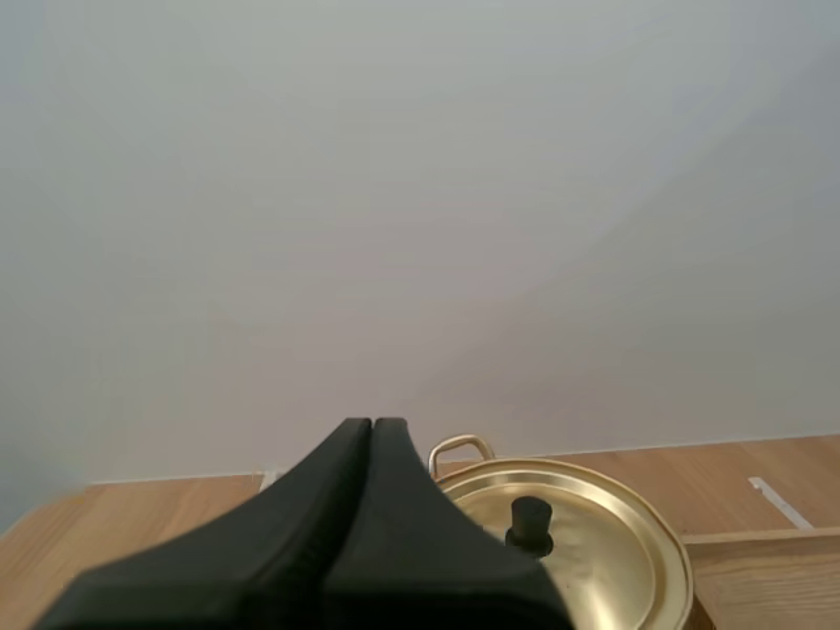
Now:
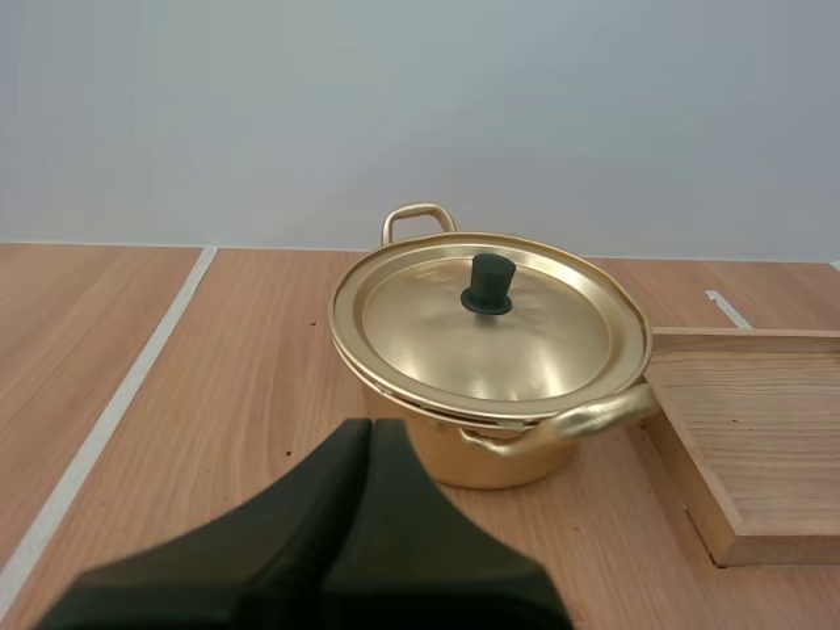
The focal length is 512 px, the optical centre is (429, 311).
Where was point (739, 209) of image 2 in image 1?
[762, 391]
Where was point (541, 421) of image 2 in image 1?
out of view
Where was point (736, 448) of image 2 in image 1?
out of view
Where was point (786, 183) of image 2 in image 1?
[801, 364]
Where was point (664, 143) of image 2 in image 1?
[675, 344]
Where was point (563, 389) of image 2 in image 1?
out of view
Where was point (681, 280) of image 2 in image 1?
[722, 467]
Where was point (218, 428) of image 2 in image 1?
out of view
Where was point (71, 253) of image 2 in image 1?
[151, 490]
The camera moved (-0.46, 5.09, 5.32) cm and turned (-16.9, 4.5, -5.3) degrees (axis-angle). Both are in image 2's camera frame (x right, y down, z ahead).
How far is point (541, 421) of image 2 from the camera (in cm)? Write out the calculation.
In image 1: out of view, so can't triangulate
Depth by eye ~ 20.7 cm
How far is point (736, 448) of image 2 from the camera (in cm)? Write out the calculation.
In image 1: out of view, so can't triangulate
Depth by eye ~ 28.9 cm
